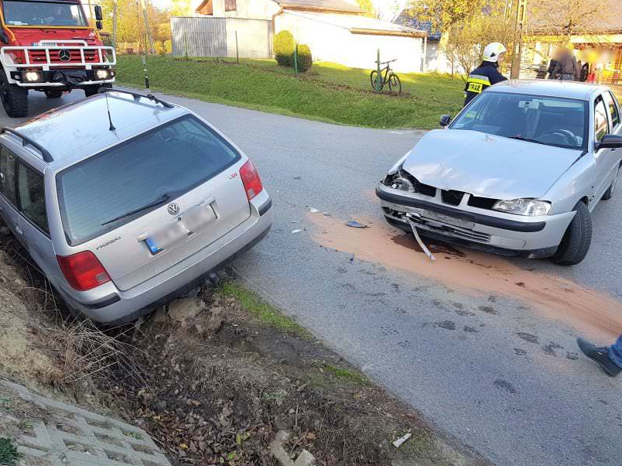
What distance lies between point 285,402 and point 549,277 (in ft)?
10.0

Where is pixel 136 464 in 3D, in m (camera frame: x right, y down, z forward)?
(-0.92, 1.23, 2.72)

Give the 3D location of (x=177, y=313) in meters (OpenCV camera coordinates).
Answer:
(-1.15, 0.70, 4.45)

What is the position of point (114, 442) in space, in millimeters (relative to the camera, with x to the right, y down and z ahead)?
(-1095, 1164, 2865)

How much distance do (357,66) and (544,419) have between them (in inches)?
1182

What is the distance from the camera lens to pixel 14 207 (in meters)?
4.61

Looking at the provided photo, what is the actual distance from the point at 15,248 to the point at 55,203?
79.5 inches

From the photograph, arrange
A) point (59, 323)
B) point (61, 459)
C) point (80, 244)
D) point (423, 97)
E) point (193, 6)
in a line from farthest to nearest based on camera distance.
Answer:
point (193, 6)
point (423, 97)
point (59, 323)
point (80, 244)
point (61, 459)

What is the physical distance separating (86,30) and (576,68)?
12.9m

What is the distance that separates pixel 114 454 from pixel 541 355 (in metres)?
2.94

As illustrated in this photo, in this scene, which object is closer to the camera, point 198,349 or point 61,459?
point 61,459

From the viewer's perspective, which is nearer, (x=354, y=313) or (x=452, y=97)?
(x=354, y=313)

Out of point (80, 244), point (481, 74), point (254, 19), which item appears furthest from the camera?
point (254, 19)

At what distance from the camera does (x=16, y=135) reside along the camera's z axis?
469 centimetres

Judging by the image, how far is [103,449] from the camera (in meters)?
2.70

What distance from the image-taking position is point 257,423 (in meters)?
3.27

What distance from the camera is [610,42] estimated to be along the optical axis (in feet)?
96.5

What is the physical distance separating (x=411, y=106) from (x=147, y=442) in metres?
14.8

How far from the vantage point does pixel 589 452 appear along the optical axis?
9.59 feet

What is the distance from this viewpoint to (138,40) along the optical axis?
44.8m

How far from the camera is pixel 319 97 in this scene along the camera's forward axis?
18.2m

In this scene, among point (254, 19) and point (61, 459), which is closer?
point (61, 459)

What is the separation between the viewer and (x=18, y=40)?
11.6 metres
